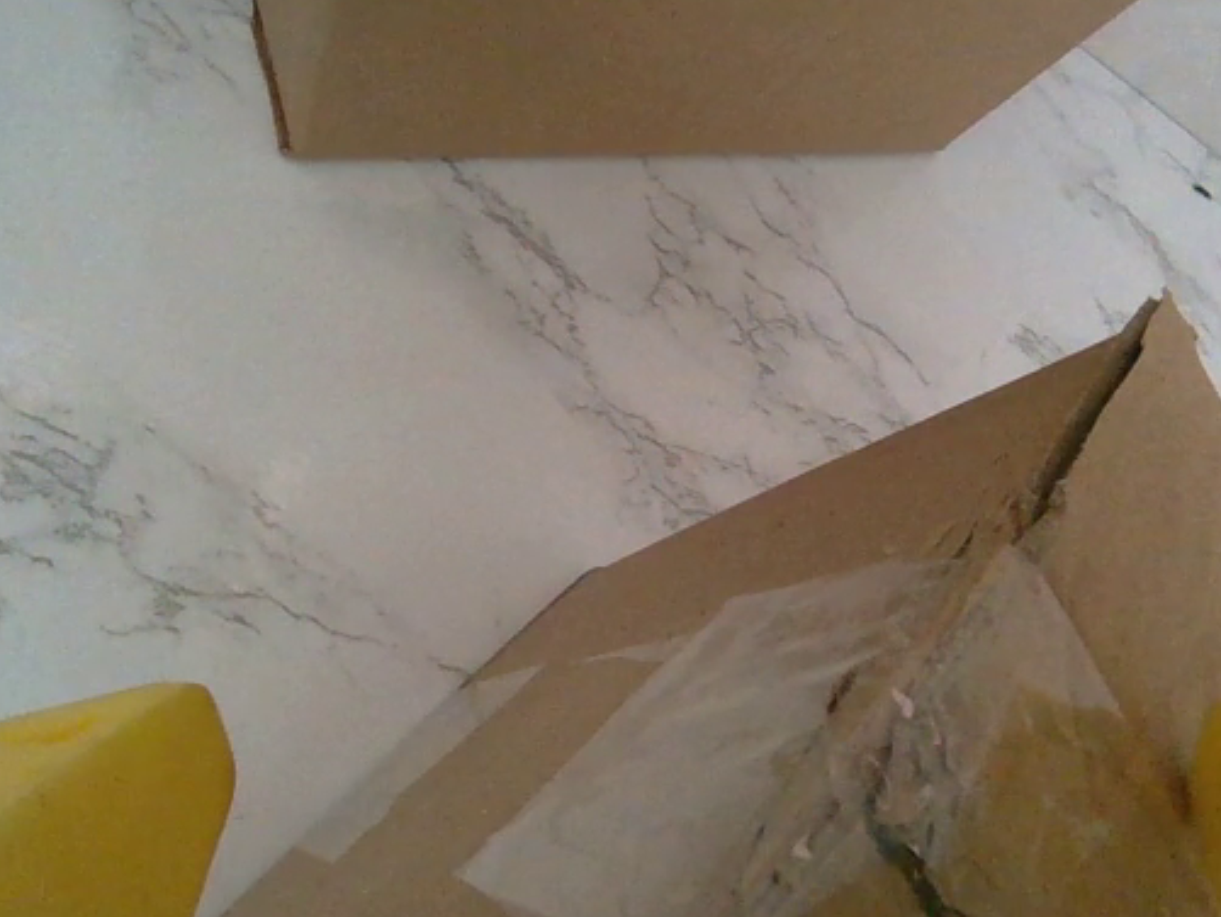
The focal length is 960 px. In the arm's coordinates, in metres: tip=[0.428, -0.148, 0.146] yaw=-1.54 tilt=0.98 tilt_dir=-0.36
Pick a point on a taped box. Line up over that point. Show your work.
Taped box: pixel (896, 696)
Where the gripper would land: (706, 742)
Gap right in the image ≈ 0.006 m
Gap up in the image ≈ 0.003 m
Image right, in the arm's axes = (cos(yaw), sin(yaw)) = (cos(-1.54), sin(-1.54)) = (0.031, -1.000)
Image up, in the arm's axes = (-sin(yaw), cos(yaw)) = (1.000, 0.031)
Move = gap right × image right + gap up × image up = 0.006 × (0.031, -1.000) + 0.003 × (1.000, 0.031) = (0.003, -0.006) m
New position = tip + move = (0.428, -0.148) + (0.003, -0.006) = (0.431, -0.154) m
Distance to move = √(0.003² + (-0.006)²) = 0.007 m
Lined up to begin with (within 0.02 m)? 0.007 < 0.02, so yes
